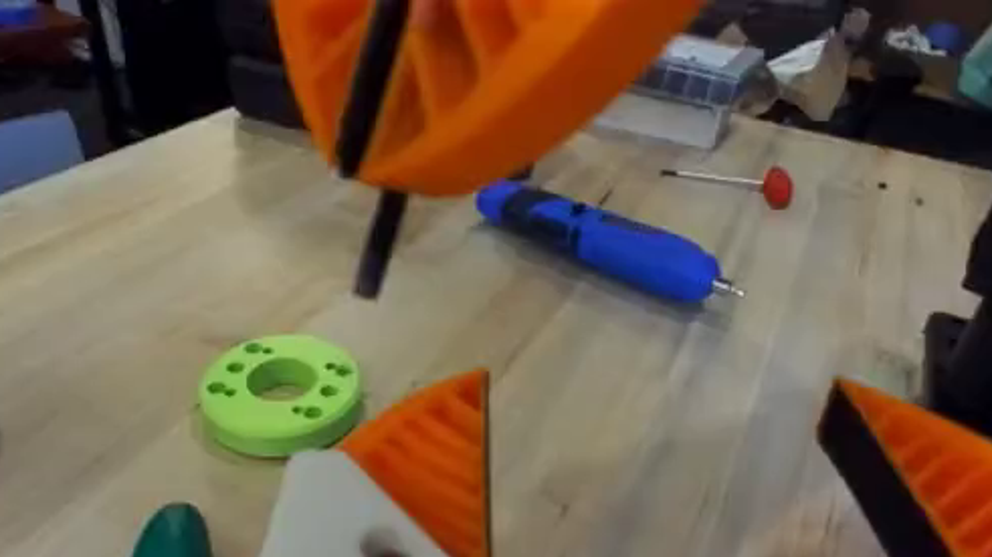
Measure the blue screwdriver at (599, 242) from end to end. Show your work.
Real size ~ 22.0 cm
Edges: (477, 200), (741, 291)
Size in the image = sqrt((741 - 477)**2 + (291 - 200)**2) = 279 px
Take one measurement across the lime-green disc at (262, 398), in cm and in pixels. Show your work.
Real size ~ 8.5 cm
Edges: (201, 409), (360, 382)
Size in the image = sqrt((360 - 201)**2 + (409 - 382)**2) = 161 px
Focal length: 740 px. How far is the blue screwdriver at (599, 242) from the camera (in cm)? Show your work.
Distance from the camera = focal length * real size / size in the image = 740 * 22.0 / 279 = 58.4 cm
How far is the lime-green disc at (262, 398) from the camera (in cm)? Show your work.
Distance from the camera = focal length * real size / size in the image = 740 * 8.5 / 161 = 39.1 cm
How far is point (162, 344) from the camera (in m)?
0.461
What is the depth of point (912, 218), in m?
0.701
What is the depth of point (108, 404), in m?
0.414
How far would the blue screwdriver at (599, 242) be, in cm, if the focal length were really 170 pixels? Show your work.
Distance from the camera = focal length * real size / size in the image = 170 * 22.0 / 279 = 13.4 cm
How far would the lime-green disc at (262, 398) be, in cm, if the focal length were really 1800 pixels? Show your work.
Distance from the camera = focal length * real size / size in the image = 1800 * 8.5 / 161 = 95.0 cm
